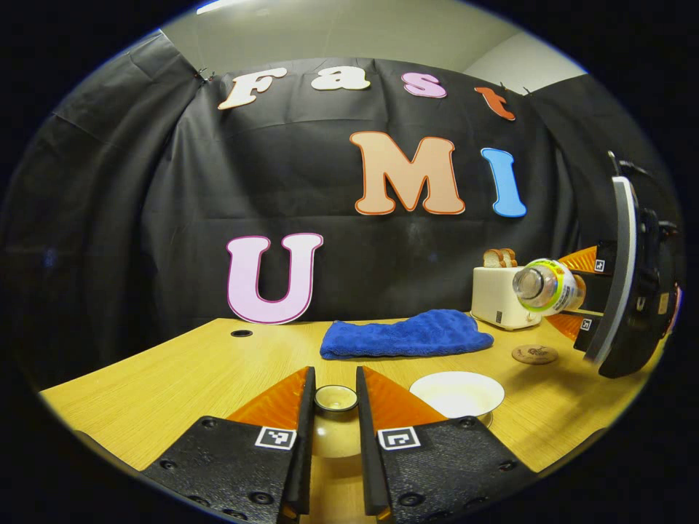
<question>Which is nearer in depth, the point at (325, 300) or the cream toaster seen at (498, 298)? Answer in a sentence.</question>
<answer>Of the point at (325, 300) and the cream toaster seen at (498, 298), the camera is closer to the cream toaster seen at (498, 298).</answer>
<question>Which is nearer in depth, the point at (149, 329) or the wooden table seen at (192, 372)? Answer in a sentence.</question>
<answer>Of the point at (149, 329) and the wooden table seen at (192, 372), the camera is closer to the wooden table seen at (192, 372).</answer>
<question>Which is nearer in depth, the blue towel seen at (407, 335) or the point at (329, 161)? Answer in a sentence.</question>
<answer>Of the blue towel seen at (407, 335) and the point at (329, 161), the camera is closer to the blue towel seen at (407, 335).</answer>
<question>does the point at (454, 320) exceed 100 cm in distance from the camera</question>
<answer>no</answer>
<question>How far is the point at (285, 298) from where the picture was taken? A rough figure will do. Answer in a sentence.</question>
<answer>The point at (285, 298) lies at roughly 75 cm from the camera.</answer>
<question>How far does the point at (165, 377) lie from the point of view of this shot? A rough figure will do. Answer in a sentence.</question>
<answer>Measured from the camera, the point at (165, 377) is 25 cm away.</answer>
